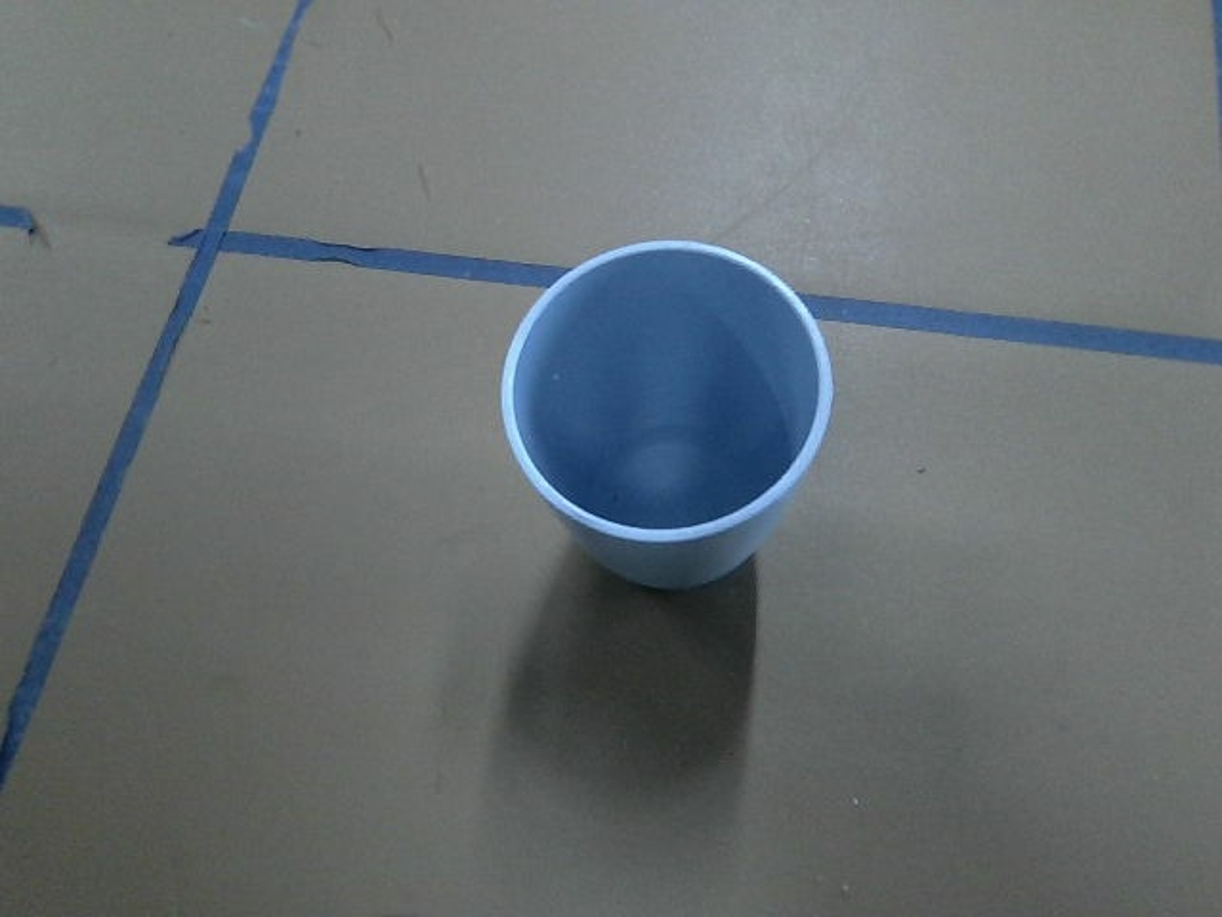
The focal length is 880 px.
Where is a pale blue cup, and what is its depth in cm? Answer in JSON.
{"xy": [669, 377], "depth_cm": 27.8}
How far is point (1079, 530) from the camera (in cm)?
29.3
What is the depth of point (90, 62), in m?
0.41
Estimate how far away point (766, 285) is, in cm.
21.8
